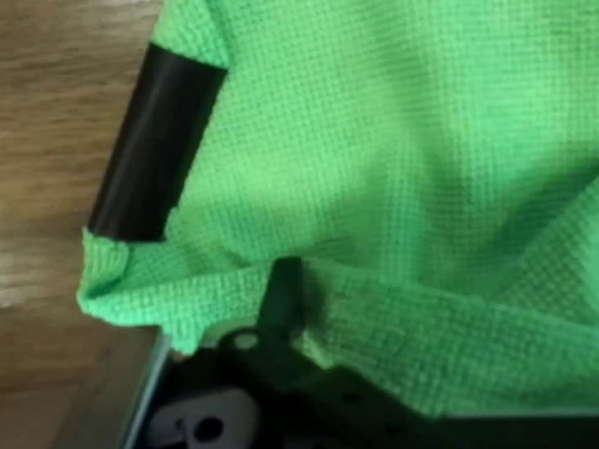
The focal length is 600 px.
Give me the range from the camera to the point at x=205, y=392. 0.114 meters
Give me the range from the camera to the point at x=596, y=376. 0.122 meters
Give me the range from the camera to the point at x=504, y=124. 0.133 meters
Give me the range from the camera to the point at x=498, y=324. 0.127 meters
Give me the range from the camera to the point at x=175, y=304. 0.154 meters
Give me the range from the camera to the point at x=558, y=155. 0.134 meters
